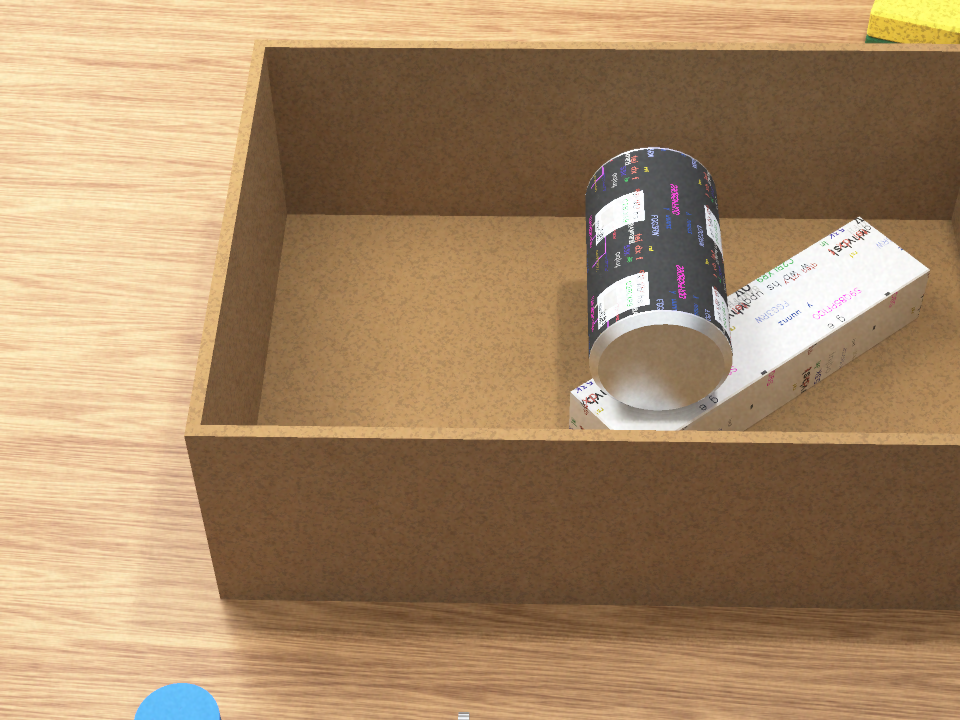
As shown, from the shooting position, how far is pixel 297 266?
942 mm

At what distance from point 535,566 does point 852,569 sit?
0.462 ft

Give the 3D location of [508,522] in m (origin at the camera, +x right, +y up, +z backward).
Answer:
(0.012, -0.070, -0.753)

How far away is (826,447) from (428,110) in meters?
0.311

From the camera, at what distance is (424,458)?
2.364 feet

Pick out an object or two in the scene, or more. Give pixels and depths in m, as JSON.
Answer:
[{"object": "box", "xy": [788, 333], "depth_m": 0.855}]

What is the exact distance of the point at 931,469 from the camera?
0.717m

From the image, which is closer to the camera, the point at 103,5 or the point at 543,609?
the point at 543,609

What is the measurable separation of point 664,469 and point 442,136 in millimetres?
277

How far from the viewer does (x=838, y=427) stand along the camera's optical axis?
0.863m

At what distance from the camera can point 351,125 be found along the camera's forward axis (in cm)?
91.9

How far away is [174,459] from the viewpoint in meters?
0.858

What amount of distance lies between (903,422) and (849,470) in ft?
0.514

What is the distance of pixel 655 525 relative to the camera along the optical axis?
751 millimetres

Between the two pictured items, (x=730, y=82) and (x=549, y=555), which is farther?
(x=730, y=82)

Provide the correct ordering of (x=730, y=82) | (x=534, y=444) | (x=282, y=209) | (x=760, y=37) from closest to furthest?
(x=534, y=444)
(x=730, y=82)
(x=282, y=209)
(x=760, y=37)

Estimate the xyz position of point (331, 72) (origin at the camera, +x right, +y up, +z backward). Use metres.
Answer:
(-0.076, 0.148, -0.893)

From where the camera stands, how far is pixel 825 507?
29.08 inches
